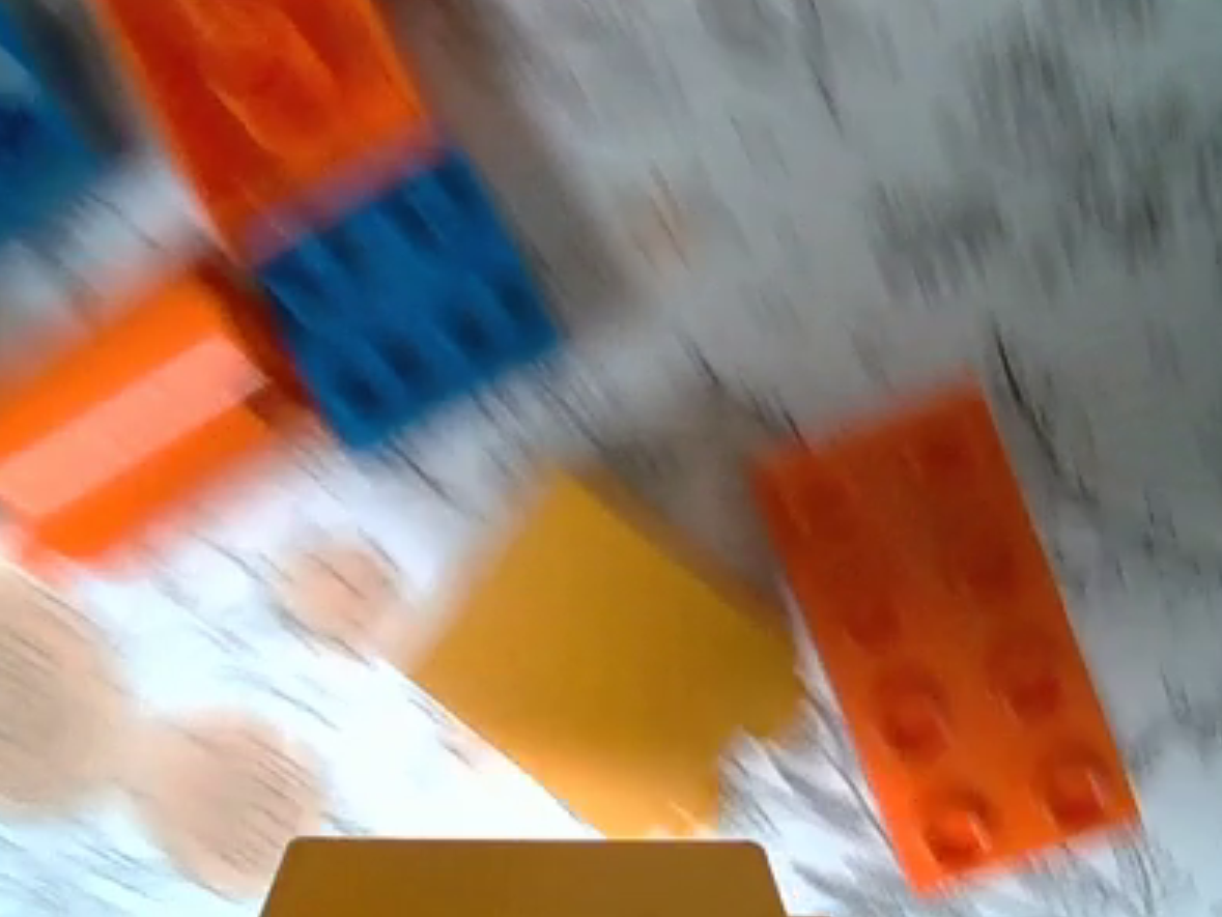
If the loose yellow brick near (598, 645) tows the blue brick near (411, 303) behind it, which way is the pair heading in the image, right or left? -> right
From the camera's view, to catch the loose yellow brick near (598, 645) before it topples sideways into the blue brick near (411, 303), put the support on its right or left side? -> left
